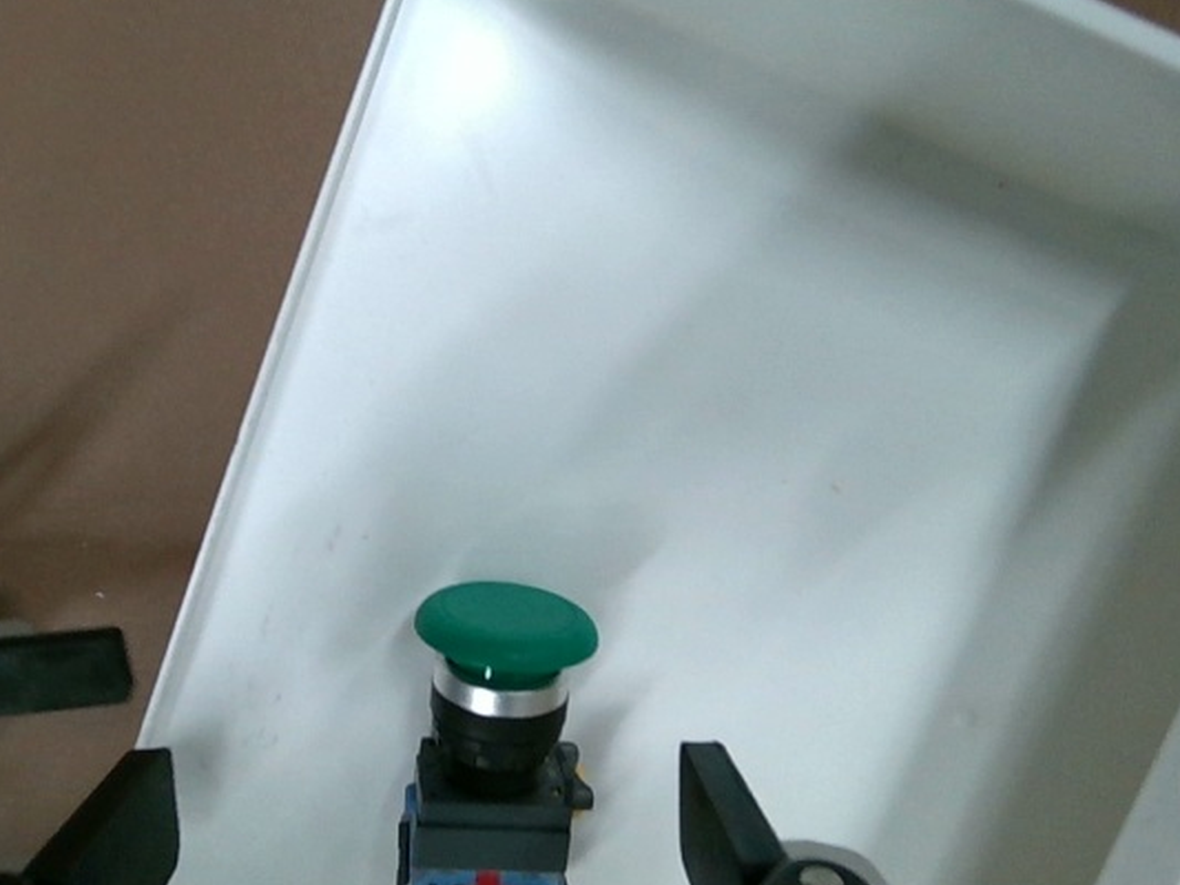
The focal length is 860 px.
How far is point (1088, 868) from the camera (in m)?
0.189
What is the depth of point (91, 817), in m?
0.123
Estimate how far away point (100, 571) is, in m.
0.274
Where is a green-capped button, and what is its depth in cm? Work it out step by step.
Pixel: (505, 633)
Edges: (419, 636), (596, 636)
Apparent size = 596 - 419 = 177 px
Real size: about 3.8 cm
Depth = focal length * real size / apparent size = 860 * 3.8 / 177 = 18.5 cm
